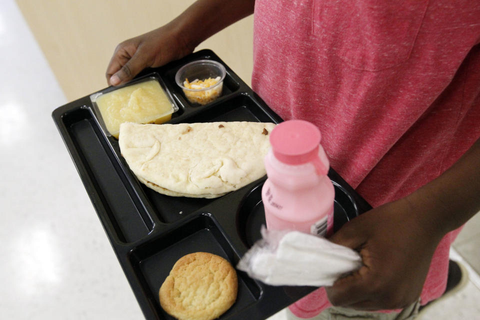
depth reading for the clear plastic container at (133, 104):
79.0 centimetres.
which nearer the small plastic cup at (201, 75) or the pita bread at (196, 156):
The pita bread.
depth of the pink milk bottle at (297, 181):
49.3 centimetres.
